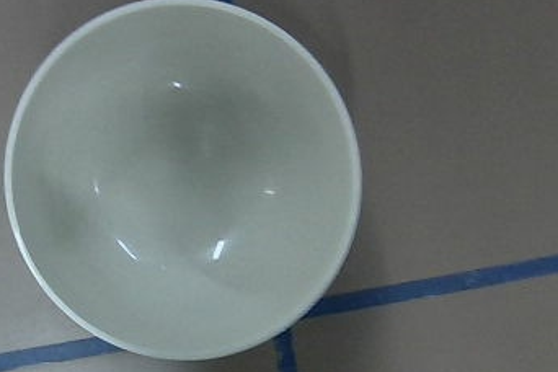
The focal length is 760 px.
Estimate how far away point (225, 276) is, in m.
0.400
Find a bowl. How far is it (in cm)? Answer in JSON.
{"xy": [183, 175], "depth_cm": 39.7}
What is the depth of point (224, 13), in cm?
33.2
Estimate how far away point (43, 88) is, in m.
0.340
